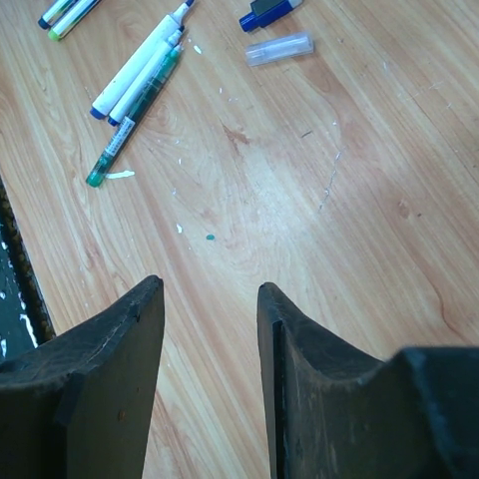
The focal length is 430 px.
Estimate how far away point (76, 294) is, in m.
0.328
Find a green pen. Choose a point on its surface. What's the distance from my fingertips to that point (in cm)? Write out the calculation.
Where the fingertips would meet: at (209, 289), depth ~ 14.9 cm
Green pen: at (144, 102), depth ~ 30.8 cm
Forward = object depth - fingertip depth = 30.8 - 14.9 = 15.9 cm
Right of the fingertips ~ -5.3 cm
Down from the fingertips ~ -11.5 cm
Total distance = sqrt(forward**2 + right**2 + down**2) = sqrt(15.9**2 + (-5.3)**2 + (-11.5)**2) = 20.3 cm
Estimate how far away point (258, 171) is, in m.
0.268
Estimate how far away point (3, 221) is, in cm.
38.2
